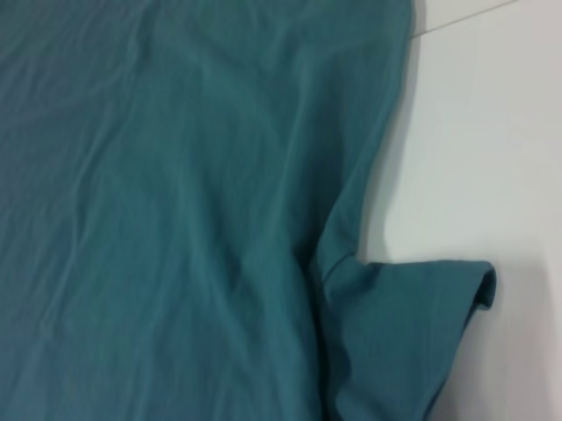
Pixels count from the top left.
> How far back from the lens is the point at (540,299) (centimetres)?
21.6 centimetres
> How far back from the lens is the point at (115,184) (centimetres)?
37.4 centimetres
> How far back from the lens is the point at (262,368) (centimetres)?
25.2 centimetres
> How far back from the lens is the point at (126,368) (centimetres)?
29.0 centimetres
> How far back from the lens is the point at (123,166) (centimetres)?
38.0 centimetres
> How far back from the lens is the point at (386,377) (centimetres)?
22.7 centimetres
